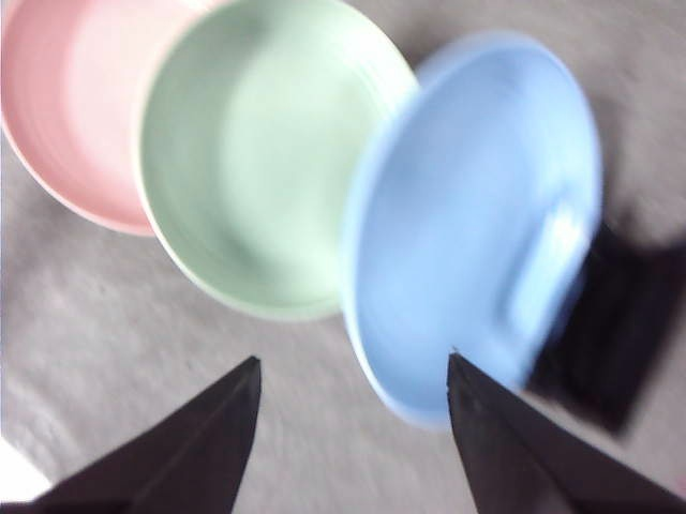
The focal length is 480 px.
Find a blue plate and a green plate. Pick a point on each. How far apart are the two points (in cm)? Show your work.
Blue plate: at (473, 216), depth ≈ 27.7 cm
Green plate: at (268, 102), depth ≈ 29.8 cm
Offset in the image plane ≈ 14.1 cm
Depth offset = 29.8 − 27.7 = 2.1 cm
Total distance = √(offset in the image plane² + depth offset²) = √(14.1² + 2.1²) = 14.3 cm
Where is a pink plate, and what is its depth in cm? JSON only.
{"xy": [79, 58], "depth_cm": 33.9}
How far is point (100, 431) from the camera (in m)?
0.39
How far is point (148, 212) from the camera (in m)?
0.26
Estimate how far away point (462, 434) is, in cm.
10.6
